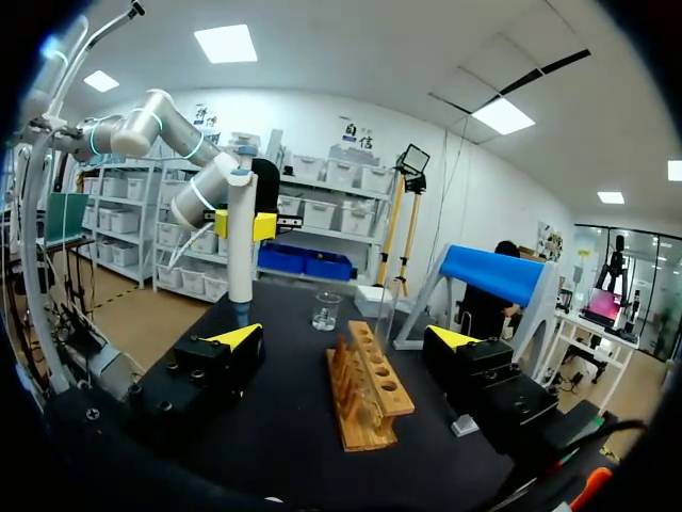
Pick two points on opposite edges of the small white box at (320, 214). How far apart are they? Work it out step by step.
Real size ≈ 23.7 cm
Edges: (305, 212), (331, 216)
Size in the image = √((331 - 305)² + (216 - 212)²) = 26 px
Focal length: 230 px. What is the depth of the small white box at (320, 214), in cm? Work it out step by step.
Depth = focal length · real size / size in the image = 230 · 23.7 / 26 = 209.7 cm
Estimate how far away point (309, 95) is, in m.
2.280
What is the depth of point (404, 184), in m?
2.439
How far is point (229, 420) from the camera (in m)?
0.198
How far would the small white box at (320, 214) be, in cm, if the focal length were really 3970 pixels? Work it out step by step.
Depth = focal length · real size / size in the image = 3970 · 23.7 / 26 = 3618.8 cm
